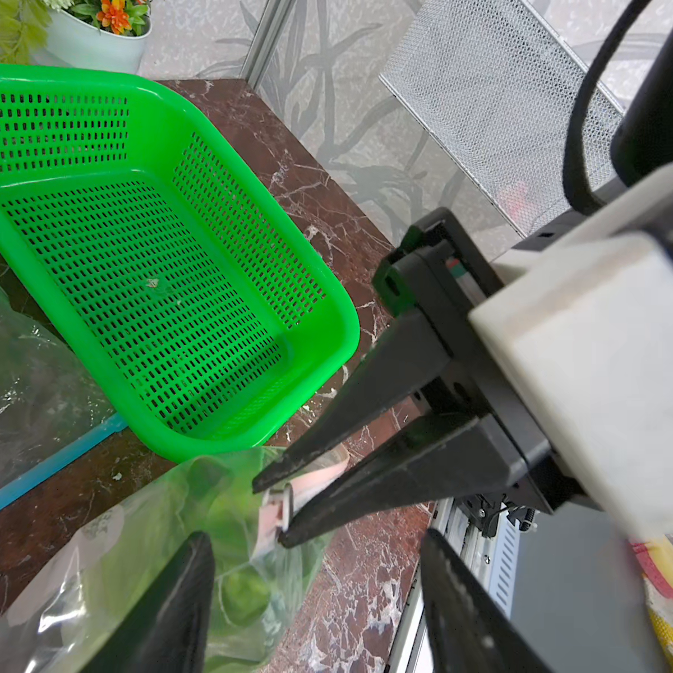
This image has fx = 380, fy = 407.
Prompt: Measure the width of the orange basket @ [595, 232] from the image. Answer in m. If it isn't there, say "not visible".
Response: not visible

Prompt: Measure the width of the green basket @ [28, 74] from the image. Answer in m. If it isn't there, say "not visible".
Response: Approx. 0.379 m.

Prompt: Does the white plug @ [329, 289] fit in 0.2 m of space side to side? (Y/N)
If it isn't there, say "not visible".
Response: not visible

